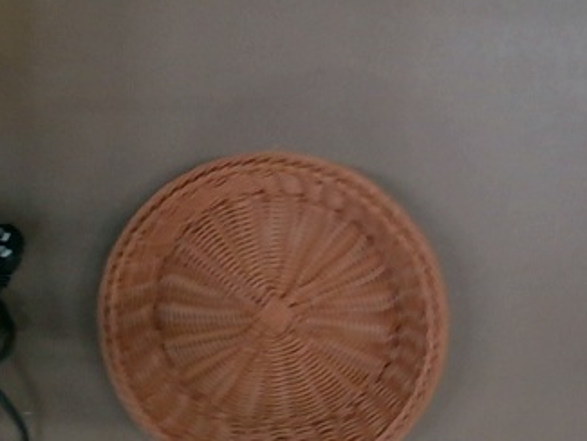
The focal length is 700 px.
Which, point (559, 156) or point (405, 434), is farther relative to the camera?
point (405, 434)

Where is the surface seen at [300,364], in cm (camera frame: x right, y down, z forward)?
(0.7, 13.0, 63.4)

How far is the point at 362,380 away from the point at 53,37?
40.8cm

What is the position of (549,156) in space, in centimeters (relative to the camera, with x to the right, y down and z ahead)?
(22.3, -5.6, 60.0)

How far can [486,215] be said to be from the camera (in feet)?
2.011

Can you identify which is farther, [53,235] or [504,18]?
[53,235]

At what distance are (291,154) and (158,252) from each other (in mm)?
151

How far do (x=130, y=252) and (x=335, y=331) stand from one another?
0.626ft

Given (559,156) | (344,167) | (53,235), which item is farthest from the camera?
(53,235)

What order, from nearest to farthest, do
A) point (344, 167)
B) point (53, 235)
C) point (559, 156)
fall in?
point (344, 167) → point (559, 156) → point (53, 235)

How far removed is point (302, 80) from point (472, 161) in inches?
6.44

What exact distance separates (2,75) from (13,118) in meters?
0.039

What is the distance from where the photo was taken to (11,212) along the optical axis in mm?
644

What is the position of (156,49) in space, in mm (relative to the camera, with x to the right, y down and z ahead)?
(-119, -148, 612)

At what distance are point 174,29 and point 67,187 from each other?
17.0 centimetres

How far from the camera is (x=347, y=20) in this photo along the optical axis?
596 mm

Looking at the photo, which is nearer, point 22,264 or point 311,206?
point 311,206

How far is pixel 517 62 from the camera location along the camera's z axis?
0.590 m

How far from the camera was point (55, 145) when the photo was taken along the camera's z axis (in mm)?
632

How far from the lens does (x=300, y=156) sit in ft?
1.838

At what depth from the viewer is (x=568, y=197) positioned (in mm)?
605

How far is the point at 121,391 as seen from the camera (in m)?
0.612

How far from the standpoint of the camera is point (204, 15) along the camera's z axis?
0.604m
